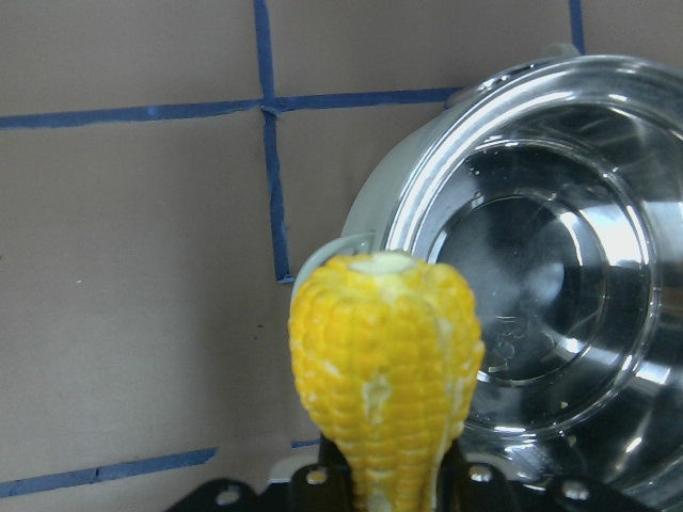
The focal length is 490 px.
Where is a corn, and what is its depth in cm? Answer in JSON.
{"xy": [387, 347], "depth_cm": 12.4}
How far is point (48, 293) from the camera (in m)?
0.33
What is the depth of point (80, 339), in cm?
33.6
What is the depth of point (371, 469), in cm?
12.3
